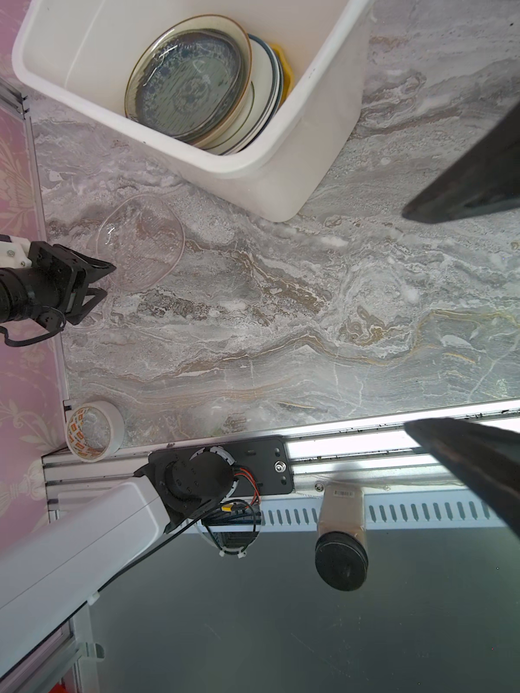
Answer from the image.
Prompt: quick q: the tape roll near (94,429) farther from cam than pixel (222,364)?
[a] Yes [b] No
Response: a

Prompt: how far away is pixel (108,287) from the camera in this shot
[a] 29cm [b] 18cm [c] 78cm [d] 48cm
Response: d

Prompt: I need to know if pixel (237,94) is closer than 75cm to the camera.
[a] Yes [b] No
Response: a

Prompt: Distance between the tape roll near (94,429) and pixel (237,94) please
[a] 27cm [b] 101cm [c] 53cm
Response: c

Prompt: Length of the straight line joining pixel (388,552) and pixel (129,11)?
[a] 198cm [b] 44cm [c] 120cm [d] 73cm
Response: d

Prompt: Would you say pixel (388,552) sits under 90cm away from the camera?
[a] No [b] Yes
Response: b

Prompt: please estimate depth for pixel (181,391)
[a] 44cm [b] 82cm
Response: a

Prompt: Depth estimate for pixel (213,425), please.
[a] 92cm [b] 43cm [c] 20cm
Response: b

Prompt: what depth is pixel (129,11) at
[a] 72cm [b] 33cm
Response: b

